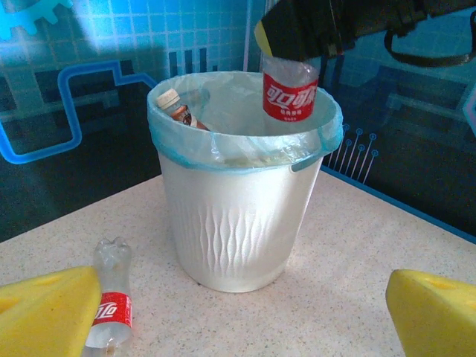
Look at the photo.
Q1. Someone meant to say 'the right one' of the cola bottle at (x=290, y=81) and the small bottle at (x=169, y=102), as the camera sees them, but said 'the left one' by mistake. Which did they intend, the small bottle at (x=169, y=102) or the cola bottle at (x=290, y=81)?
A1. the cola bottle

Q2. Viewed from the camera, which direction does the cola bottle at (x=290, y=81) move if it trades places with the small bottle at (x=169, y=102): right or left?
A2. left

